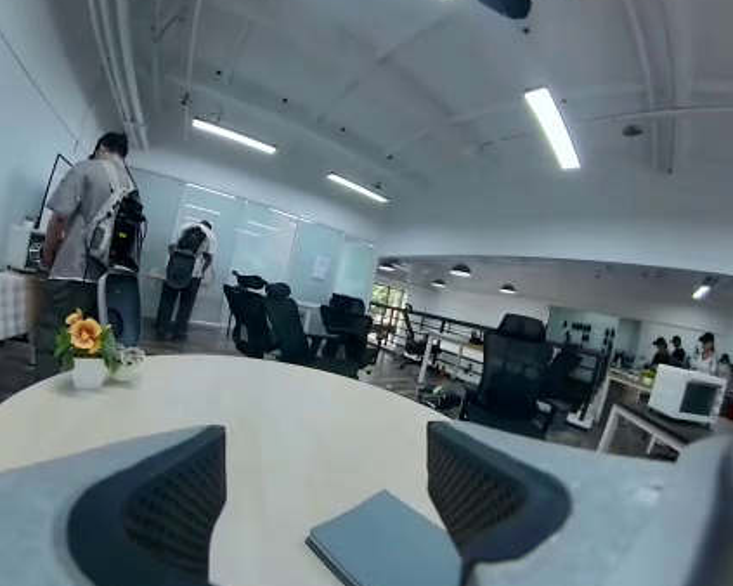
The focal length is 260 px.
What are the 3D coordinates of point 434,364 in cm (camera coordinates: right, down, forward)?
(122.4, 127.6, 458.2)

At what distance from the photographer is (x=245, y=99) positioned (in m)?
2.98

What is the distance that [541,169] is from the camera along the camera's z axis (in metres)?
3.72

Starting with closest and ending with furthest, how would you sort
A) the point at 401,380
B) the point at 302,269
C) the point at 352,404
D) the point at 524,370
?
the point at 352,404
the point at 524,370
the point at 401,380
the point at 302,269

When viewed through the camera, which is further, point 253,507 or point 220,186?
point 220,186

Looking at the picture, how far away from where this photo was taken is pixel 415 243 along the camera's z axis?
211.50 inches

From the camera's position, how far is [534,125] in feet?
9.42

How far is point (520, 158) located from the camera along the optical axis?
363.7cm

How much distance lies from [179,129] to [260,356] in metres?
4.07

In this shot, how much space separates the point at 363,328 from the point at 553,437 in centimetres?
245.9

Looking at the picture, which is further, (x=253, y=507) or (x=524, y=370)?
(x=524, y=370)

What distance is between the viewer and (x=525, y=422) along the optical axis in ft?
5.24

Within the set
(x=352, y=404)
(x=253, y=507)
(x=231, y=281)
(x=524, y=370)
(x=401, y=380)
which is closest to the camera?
(x=253, y=507)

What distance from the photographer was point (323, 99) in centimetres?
325.1

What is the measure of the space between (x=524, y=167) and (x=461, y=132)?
125.7cm

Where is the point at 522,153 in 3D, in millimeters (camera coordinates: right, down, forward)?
(2407, -2102, 3515)

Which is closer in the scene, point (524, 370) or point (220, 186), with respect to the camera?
point (524, 370)

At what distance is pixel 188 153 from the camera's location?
3455 mm

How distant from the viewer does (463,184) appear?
476.1 centimetres

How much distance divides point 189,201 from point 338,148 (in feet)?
8.69

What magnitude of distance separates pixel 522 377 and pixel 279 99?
445.9 centimetres

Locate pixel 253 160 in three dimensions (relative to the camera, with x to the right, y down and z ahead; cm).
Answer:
(-197.1, -242.9, 417.0)

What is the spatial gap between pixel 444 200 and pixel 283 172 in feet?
10.36
